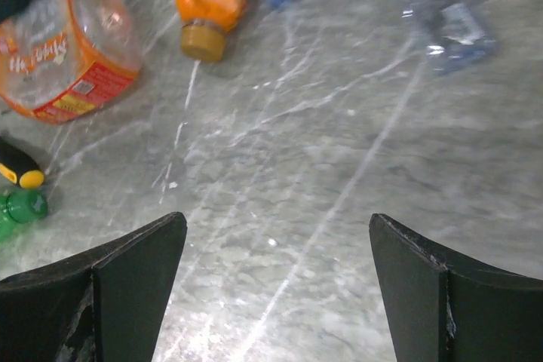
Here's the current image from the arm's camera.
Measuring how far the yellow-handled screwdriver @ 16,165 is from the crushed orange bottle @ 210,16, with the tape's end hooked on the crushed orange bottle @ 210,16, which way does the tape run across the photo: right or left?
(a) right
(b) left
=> (b)
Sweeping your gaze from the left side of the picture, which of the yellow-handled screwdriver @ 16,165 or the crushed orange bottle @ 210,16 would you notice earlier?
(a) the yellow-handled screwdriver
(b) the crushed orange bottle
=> (a)
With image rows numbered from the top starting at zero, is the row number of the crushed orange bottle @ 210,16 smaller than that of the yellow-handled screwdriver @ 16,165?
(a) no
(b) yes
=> (b)
